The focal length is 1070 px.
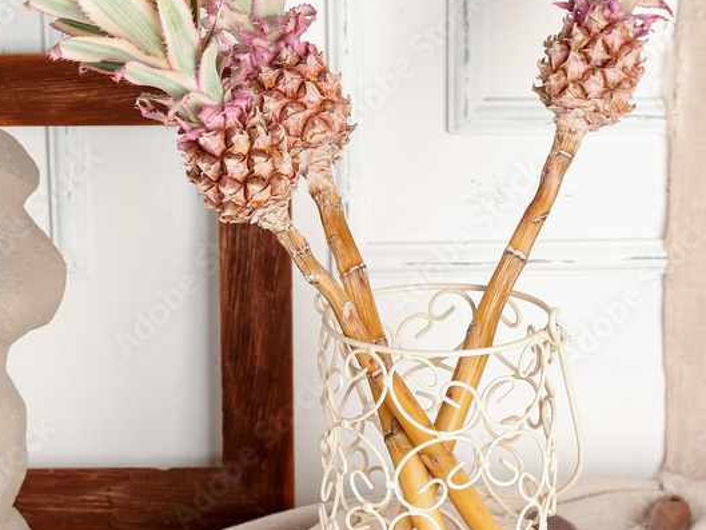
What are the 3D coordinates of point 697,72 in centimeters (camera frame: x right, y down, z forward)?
(34, -19, 107)

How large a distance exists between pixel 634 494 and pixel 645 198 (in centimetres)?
30

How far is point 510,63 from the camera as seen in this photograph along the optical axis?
106 cm

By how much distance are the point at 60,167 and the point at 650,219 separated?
23.5 inches

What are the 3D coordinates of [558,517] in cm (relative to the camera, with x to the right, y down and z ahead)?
(18, 23, 97)

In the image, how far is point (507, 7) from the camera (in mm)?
1056

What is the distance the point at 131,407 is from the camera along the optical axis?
1.10 meters

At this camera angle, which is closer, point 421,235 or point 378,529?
point 378,529

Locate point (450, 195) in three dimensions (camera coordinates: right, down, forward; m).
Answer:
(0.10, -0.07, 1.08)

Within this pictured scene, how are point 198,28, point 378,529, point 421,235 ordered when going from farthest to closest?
point 421,235 → point 378,529 → point 198,28

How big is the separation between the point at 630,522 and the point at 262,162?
1.82 ft

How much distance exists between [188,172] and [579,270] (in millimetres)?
521

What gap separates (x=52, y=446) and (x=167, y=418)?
0.13 metres

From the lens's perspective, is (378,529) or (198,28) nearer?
(198,28)

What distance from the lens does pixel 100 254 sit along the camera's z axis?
1078mm

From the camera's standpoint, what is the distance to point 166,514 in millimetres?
1071

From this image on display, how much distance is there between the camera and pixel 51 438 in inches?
43.6

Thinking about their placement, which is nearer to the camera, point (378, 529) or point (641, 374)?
point (378, 529)

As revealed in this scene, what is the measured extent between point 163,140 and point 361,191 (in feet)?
0.66

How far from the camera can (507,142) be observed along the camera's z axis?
1077 mm

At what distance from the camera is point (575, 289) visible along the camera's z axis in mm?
1108

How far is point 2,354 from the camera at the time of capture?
0.91m

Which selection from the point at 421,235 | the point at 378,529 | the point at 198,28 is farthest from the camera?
the point at 421,235
